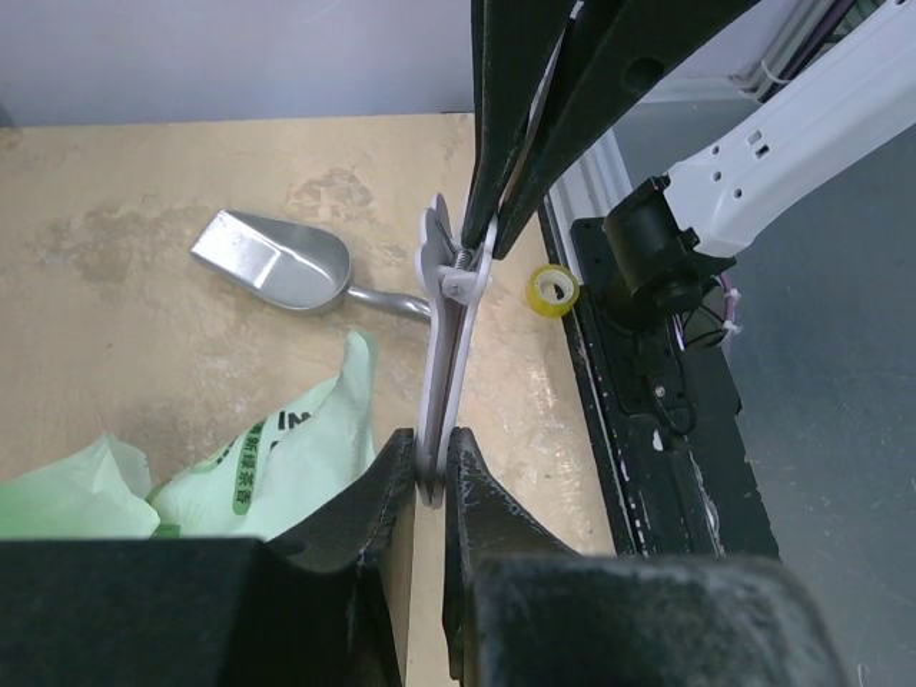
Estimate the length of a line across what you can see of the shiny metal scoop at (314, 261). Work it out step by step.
Actual size ≈ 7.2 cm
Opposite edges: (302, 311), (322, 231)
Size in the image = √((322 - 302)² + (311 - 231)²) = 82 px
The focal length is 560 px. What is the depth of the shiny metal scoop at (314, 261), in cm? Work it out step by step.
Depth = focal length × actual size / size in the image = 560 × 7.2 / 82 = 49.2 cm
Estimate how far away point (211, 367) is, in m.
0.464
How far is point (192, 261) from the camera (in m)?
0.501
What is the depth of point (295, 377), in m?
0.468
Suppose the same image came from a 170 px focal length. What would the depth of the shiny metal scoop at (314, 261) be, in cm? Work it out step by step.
Depth = focal length × actual size / size in the image = 170 × 7.2 / 82 = 14.9 cm
